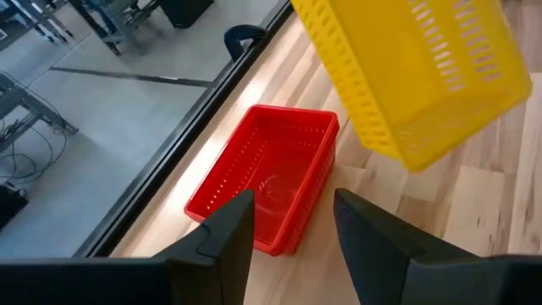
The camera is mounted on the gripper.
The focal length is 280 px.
Q1. How far must the jaws travel forward to reach the level of the red basket located at (267, 177)?
A1. about 21.5 centimetres

Q2. Which way should I jog the tool to line it up with the red basket located at (267, 177), left or right?
A2. left

Q3. alignment move for the held basket located at (414, 76)?
A3. 11.9 centimetres to the right / 3.8 centimetres up

Q4. What's the approach distance from the fingertips to the held basket located at (414, 76)?
A4. about 16.2 centimetres

